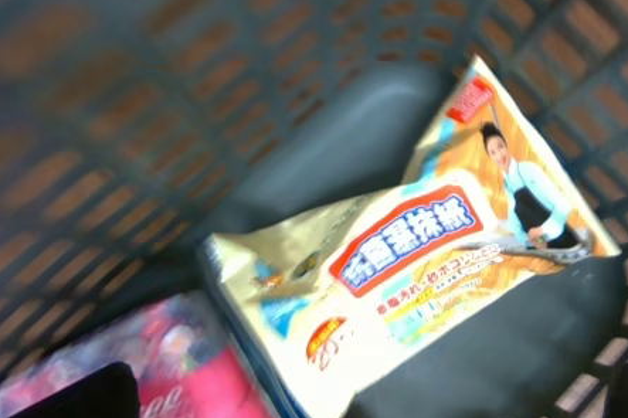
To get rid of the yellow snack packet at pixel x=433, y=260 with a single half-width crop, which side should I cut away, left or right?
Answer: Right.
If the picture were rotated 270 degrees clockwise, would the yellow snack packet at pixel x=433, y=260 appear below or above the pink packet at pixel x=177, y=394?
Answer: Above.
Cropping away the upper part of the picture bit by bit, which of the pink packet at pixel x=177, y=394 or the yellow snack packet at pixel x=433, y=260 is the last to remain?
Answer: The pink packet.
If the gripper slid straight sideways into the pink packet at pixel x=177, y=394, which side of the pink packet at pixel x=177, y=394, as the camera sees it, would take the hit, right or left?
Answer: Right.
